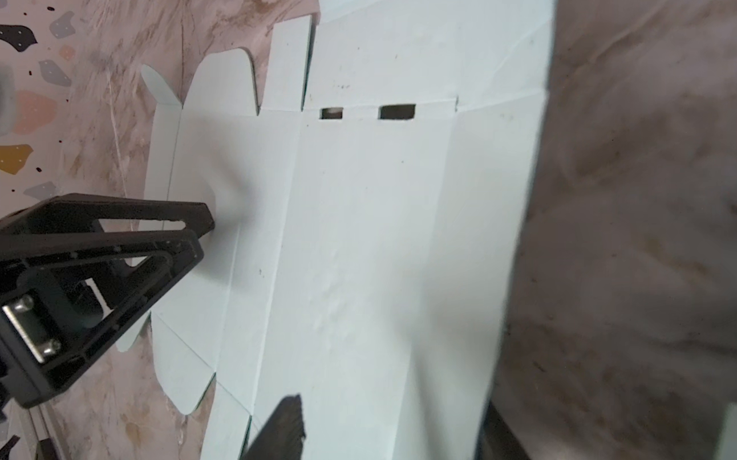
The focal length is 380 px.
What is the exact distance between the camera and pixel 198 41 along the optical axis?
26.9cm

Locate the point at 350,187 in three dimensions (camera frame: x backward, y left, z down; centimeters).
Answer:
(-15.6, 0.7, -1.7)

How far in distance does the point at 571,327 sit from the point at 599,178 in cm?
4.0

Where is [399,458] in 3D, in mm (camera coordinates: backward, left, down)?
(-134, -10, 70)

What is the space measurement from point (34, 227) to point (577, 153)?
0.247 meters

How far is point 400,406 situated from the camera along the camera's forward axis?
0.450ft

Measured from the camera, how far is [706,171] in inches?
3.50

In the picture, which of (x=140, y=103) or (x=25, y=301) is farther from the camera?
(x=140, y=103)

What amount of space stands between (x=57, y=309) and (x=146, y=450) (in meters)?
0.166

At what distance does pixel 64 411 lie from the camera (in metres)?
0.436

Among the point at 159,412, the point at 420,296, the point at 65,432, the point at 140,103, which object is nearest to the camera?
the point at 420,296

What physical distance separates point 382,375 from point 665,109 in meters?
0.116

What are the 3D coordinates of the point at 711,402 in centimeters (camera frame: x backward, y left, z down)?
(-8.9, -8.0, 3.7)

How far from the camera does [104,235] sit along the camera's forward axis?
175 mm

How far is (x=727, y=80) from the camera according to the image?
86mm

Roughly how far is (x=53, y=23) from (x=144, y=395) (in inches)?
20.74

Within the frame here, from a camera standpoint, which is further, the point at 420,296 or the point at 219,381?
the point at 219,381

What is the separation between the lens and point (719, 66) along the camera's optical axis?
0.087 metres

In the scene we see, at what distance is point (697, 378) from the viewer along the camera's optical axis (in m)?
0.091

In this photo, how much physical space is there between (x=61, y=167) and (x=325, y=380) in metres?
0.531

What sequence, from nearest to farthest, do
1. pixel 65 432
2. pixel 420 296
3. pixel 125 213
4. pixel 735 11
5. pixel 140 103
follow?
pixel 735 11, pixel 420 296, pixel 125 213, pixel 140 103, pixel 65 432

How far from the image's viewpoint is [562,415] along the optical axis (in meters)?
0.111

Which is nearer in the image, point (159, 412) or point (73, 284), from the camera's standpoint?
point (73, 284)
